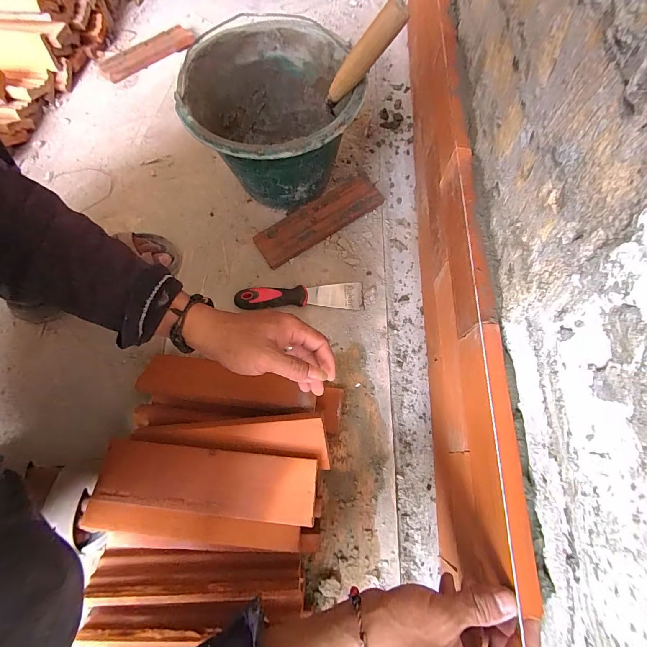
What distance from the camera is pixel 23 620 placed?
0.448 feet

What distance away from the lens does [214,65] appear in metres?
0.506

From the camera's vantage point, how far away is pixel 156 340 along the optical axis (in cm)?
49.9

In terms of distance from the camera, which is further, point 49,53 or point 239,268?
point 49,53

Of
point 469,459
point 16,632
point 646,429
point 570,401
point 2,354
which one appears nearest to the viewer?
point 16,632

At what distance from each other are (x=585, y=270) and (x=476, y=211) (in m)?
0.169

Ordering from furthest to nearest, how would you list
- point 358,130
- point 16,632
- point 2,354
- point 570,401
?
point 358,130 → point 2,354 → point 570,401 → point 16,632

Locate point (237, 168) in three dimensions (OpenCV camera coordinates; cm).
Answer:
(-13.0, -23.5, 49.8)

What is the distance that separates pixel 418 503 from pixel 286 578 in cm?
18.1

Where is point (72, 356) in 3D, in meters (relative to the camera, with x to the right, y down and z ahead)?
(-0.381, 0.050, 0.499)

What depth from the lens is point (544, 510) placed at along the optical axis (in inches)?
10.16

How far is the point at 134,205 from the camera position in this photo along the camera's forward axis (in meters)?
0.607

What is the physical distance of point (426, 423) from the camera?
1.522 ft

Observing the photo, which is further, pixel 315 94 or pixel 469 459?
pixel 315 94

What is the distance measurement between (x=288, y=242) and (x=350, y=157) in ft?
0.765

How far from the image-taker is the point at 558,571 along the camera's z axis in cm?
23.9

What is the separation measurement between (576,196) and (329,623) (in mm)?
360

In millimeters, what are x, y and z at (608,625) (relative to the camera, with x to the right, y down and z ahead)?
(170, 180, 196)

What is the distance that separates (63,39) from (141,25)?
0.198m

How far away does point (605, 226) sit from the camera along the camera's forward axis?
208 millimetres

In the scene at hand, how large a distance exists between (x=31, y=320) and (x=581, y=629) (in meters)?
0.721

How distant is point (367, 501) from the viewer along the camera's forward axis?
417 millimetres
